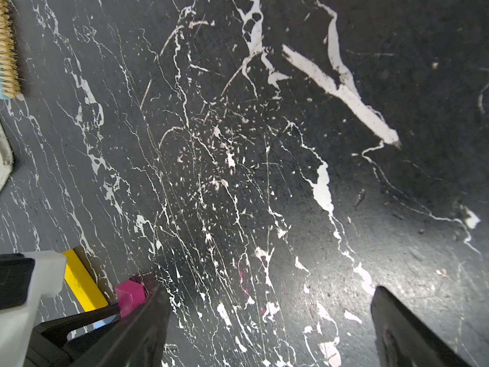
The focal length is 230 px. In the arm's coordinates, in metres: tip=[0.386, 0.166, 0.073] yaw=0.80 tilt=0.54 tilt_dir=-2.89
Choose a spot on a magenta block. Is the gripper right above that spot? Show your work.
Magenta block: pixel (131, 296)
Spot straight below the gripper: (316, 234)
Gap right in the picture ≈ -0.191 m
Gap up in the picture ≈ -0.103 m
Picture right, in the arm's axes = (cos(yaw), sin(yaw)) = (cos(0.80), sin(0.80)) = (0.697, 0.717)
Picture up, in the arm's axes = (-sin(yaw), cos(yaw)) = (-0.717, 0.697)
Move = gap right · picture right + gap up · picture up = -0.191 · (0.697, 0.717) + (-0.103) · (-0.717, 0.697) = (-0.059, -0.209) m
New position = tip + move = (0.386, 0.166) + (-0.059, -0.209) = (0.327, -0.043) m
Distance to move = √((-0.059)² + (-0.209)²) = 0.217 m
Lined up (within 0.02 m)? 0.217 ≥ 0.02, so no
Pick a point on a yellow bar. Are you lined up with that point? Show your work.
Yellow bar: pixel (86, 290)
Spot straight below the gripper: (316, 234)
Gap right in the picture ≈ -0.287 m
Gap up in the picture ≈ -0.131 m
Picture right, in the arm's axes = (cos(yaw), sin(yaw)) = (cos(0.80), sin(0.80)) = (0.697, 0.717)
Picture up, in the arm's axes = (-sin(yaw), cos(yaw)) = (-0.717, 0.697)
Move = gap right · picture right + gap up · picture up = -0.287 · (0.697, 0.717) + (-0.131) · (-0.717, 0.697) = (-0.106, -0.297) m
New position = tip + move = (0.386, 0.166) + (-0.106, -0.297) = (0.280, -0.131) m
Distance to move = √((-0.106)² + (-0.297)²) = 0.315 m
Lined up (within 0.02 m)? 0.315 ≥ 0.02, so no
